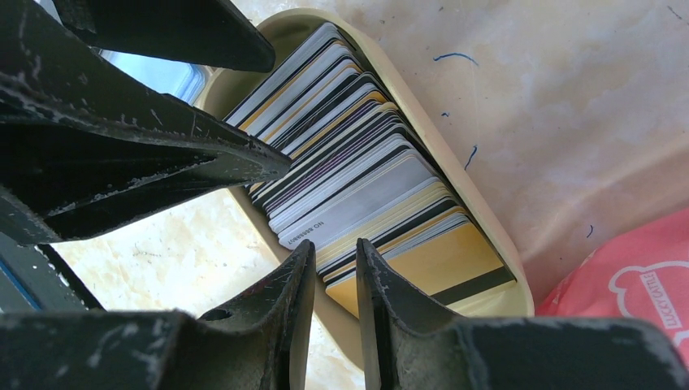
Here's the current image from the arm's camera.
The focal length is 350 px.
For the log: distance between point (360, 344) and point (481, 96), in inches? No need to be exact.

~6 inches

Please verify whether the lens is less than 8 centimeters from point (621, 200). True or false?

False

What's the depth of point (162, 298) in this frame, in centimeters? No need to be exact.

Maybe 29 centimeters.

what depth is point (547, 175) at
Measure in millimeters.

Around 171 millimeters.

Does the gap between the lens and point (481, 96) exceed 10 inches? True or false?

False

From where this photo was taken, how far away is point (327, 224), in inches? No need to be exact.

Maybe 7 inches.

